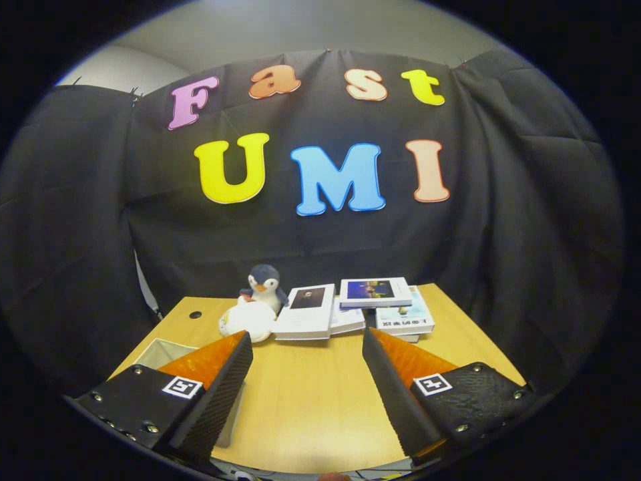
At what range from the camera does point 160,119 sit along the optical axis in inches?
27.99

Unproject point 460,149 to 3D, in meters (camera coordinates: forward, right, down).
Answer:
(0.745, 0.624, -0.463)

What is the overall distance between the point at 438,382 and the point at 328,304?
0.604m

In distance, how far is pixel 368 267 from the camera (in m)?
0.913

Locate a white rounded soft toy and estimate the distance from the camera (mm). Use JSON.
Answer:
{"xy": [246, 323], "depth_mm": 554}

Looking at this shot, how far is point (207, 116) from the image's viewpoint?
738 mm

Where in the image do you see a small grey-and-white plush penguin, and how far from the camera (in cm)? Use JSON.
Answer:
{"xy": [265, 285], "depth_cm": 66.0}

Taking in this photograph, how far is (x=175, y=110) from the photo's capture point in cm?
71.0

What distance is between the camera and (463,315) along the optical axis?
1.870ft

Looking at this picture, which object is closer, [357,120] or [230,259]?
[357,120]

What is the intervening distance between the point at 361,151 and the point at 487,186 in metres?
0.559

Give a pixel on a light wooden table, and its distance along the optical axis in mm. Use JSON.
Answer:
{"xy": [308, 394], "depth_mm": 383}

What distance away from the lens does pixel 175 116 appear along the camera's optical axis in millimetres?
718

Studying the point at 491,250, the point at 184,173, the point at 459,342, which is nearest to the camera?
the point at 459,342

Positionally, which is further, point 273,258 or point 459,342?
point 273,258

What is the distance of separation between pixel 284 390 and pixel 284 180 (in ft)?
2.635

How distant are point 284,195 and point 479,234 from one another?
2.731 ft

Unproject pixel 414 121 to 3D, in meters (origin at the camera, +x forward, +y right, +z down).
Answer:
(0.741, 0.410, -0.584)

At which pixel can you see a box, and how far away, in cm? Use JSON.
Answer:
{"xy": [157, 352], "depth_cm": 33.0}

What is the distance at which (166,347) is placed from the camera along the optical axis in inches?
13.81

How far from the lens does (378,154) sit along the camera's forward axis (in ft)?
2.595
